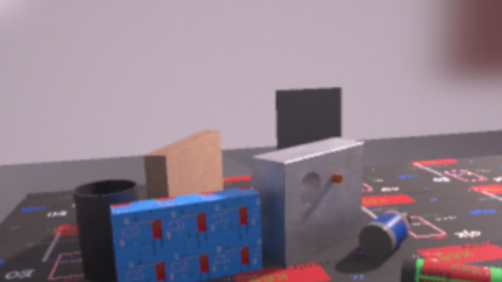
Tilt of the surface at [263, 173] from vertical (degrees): 0°
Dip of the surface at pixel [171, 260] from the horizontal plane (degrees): 90°
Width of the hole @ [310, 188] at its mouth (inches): 1.9 in
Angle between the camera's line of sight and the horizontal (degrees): 10°
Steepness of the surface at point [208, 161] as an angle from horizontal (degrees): 90°
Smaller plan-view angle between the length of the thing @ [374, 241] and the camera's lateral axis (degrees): 54°
